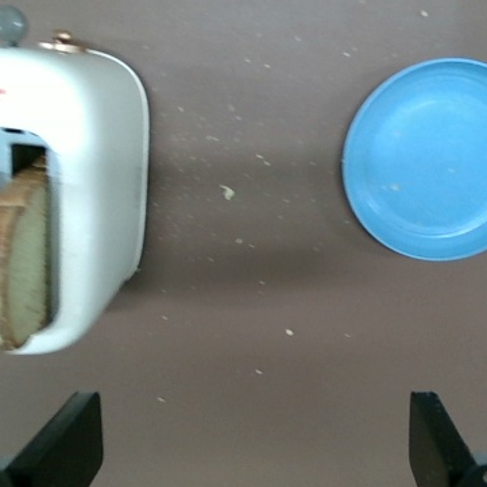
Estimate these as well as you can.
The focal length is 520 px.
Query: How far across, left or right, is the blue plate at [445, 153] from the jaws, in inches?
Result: 6.5 inches to the right
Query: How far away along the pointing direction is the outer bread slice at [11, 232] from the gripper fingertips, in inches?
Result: roughly 5.5 inches
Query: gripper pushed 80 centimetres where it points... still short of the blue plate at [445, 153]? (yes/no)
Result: no
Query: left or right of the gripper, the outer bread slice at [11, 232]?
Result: left
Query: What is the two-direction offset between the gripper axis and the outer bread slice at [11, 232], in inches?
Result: 6.0 inches to the left, 1.3 inches up
